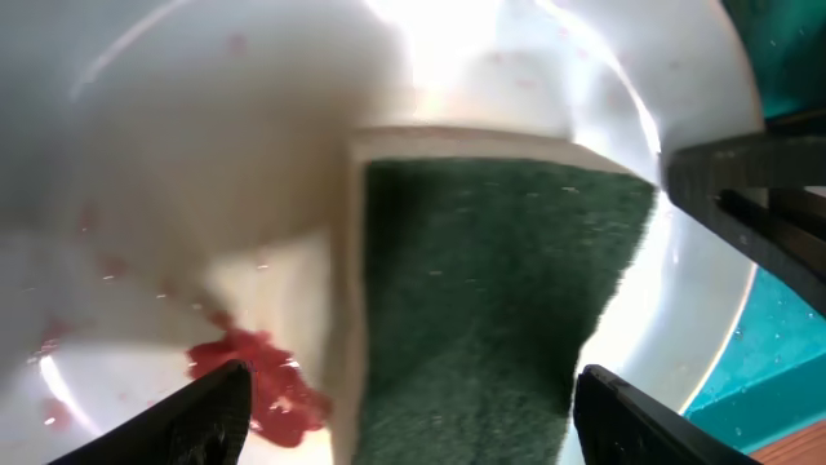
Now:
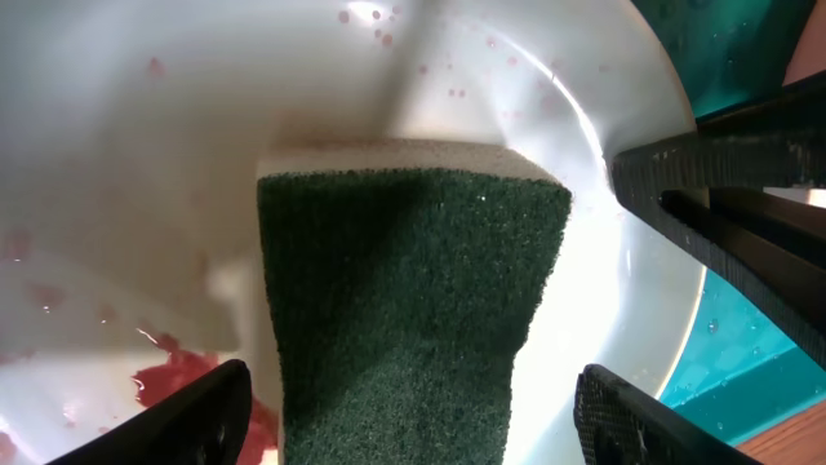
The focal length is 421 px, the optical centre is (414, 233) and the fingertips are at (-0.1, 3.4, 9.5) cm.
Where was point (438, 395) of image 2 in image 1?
[503, 383]
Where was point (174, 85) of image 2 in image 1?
[256, 63]
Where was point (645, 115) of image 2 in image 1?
[710, 113]
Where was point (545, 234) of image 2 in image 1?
[628, 227]
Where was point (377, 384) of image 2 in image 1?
[447, 370]
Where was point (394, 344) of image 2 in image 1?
[468, 331]
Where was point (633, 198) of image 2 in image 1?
[687, 196]
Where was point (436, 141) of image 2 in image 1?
[507, 132]
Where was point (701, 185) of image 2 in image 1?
[767, 185]
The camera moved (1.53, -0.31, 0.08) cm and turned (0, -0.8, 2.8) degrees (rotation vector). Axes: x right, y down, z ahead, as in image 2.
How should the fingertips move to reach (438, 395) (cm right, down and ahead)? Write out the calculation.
Same point in image 1: (503, 383)
Lens distortion: small
With the camera's turn undone = (503, 383) rotated by (0, 0.8, -2.8) degrees = (516, 379)
Disparity in x = 516 - 438 = 78 px
Pixels from centre = 516 - 414 = 102 px
Depth = (focal length * move right - pixels from centre * move ahead) / disparity = (421 * 1.53 - 102 * 0.08) / 78 = (644.13 - 8.16) / 78 = 635.97 / 78 = 8.2 cm
Right of the camera = (x - centre x) * depth / focal length = (438 - 414) * 8.2 / 421 = 0.5 cm
Down from the camera = (y - centre y) * depth / focal length = (395 - 233) * 8.2 / 421 = 3.2 cm
Offset = (right, down, depth) - fingertips = (0.5, 3.2, 8.2) - (-0.1, 3.4, 9.5) = (0.6, -0.2, -1.3) cm
Between the fingers? yes
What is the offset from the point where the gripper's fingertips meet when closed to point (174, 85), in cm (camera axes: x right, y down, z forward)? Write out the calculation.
Same point in image 1: (256, 63)
Lens distortion: small
With the camera's turn undone = (256, 63) rotated by (0, 0.8, -2.8) degrees = (255, 72)
Disparity in x = 255 - 174 = 81 px
Pixels from centre = 255 - 414 = -159 px
Depth = (focal length * move right - pixels from centre * move ahead) / disparity = (421 * 1.53 - (-159) * 0.08) / 81 = (644.13 - (-12.72)) / 81 = 656.85 / 81 = 8.1 cm
Right of the camera = (x - centre x) * depth / focal length = (174 - 414) * 8.1 / 421 = -4.6 cm
Down from the camera = (y - centre y) * depth / focal length = (85 - 233) * 8.1 / 421 = -2.8 cm
Offset = (right, down, depth) - fingertips = (-4.6, -2.8, 8.1) - (-0.1, 3.4, 9.5) = (-4.5, -6.2, -1.4) cm
Between the fingers? no
